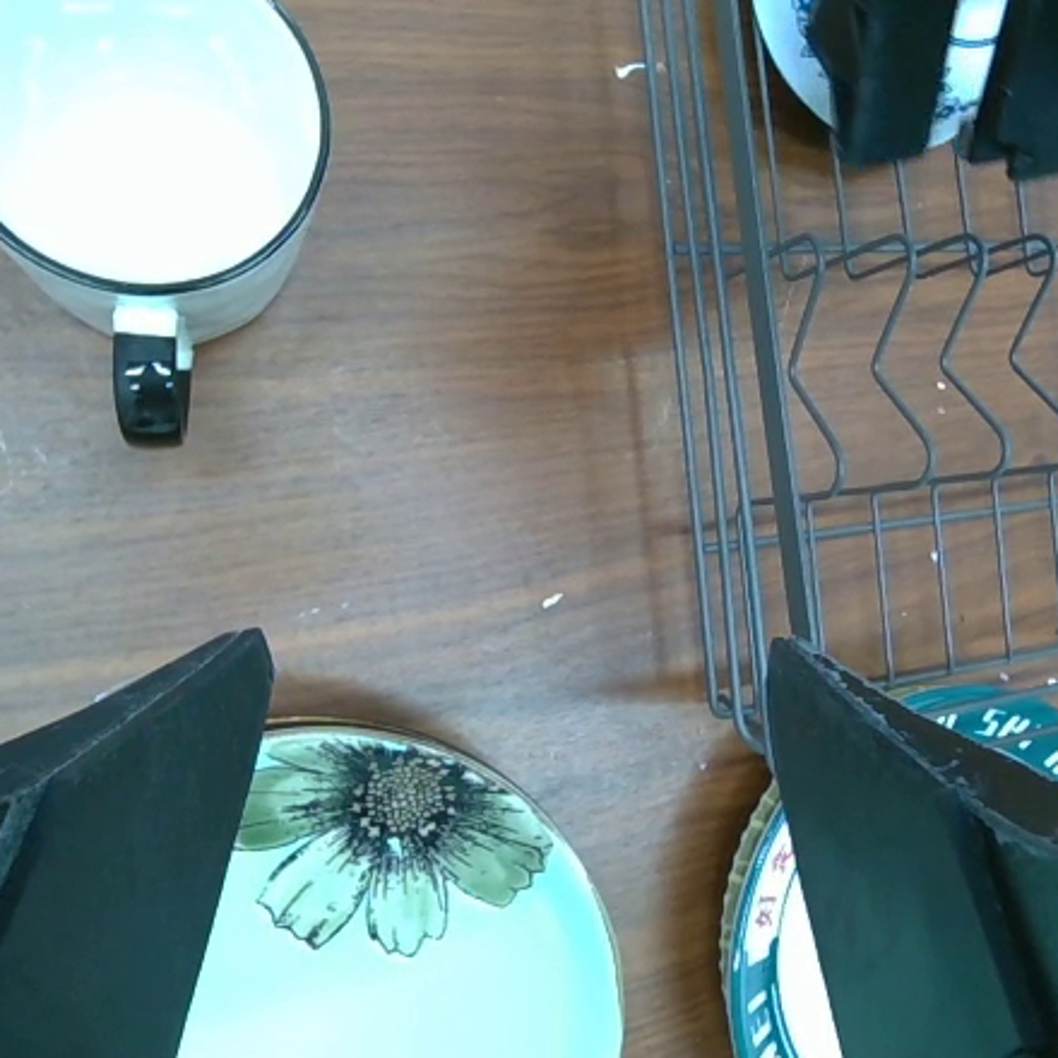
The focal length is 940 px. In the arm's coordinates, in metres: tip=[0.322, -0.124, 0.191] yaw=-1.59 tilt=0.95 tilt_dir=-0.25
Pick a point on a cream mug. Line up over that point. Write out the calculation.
Cream mug: at (126, 119)
Spot straight below the gripper: (368, 607)
Error right in the image ≈ -0.071 m
Error up in the image ≈ 0.122 m
Image right, in the arm's axes = (cos(yaw), sin(yaw)) = (cos(-1.59), sin(-1.59)) = (-0.019, -1.000)
Image up, in the arm's axes = (-sin(yaw), cos(yaw)) = (1.000, -0.019)
Move = error right × image right + error up × image up = -0.071 × (-0.019, -1.000) + 0.122 × (1.000, -0.019) = (0.123, 0.069) m
Goal = tip + move = (0.322, -0.124) + (0.123, 0.069) = (0.445, -0.055) m
Length of the move = √(0.123² + 0.069²) = 0.141 m
Lined up to begin with (within 0.02 m)? 0.141 ≥ 0.02, so no
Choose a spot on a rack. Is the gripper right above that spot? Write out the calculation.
Rack: at (934, 393)
Spot straight below the gripper: (368, 607)
Error right in the image ≈ 0.239 m
Error up in the image ≈ 0.090 m
Image right, in the arm's axes = (cos(yaw), sin(yaw)) = (cos(-1.59), sin(-1.59)) = (-0.019, -1.000)
Image up, in the arm's axes = (-sin(yaw), cos(yaw)) = (1.000, -0.019)
Move = error right × image right + error up × image up = 0.239 × (-0.019, -1.000) + 0.090 × (1.000, -0.019) = (0.085, -0.241) m
Goal = tip + move = (0.322, -0.124) + (0.085, -0.241) = (0.407, -0.365) m
Length of the move = √(0.085² + (-0.241)²) = 0.256 m
Lined up (within 0.02 m)? 0.256 ≥ 0.02, so no
